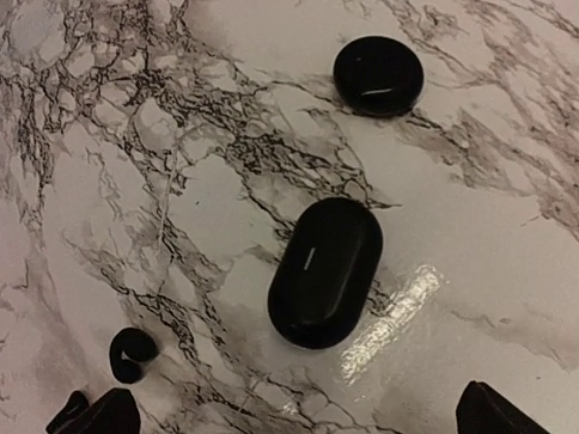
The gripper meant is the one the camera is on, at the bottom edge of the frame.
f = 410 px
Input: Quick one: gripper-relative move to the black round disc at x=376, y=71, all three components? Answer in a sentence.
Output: Go 4.2 cm right, 6.1 cm up and 15.5 cm forward.
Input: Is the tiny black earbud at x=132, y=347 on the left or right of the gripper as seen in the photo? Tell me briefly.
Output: My answer: left.
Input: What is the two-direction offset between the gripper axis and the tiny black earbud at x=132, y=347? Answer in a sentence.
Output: In the tool frame, pointing the fingers straight at the tiny black earbud at x=132, y=347 calls for a shift of 7.5 cm left and 4.3 cm down.
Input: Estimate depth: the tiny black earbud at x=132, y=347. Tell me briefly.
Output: Approximately 16.8 cm.
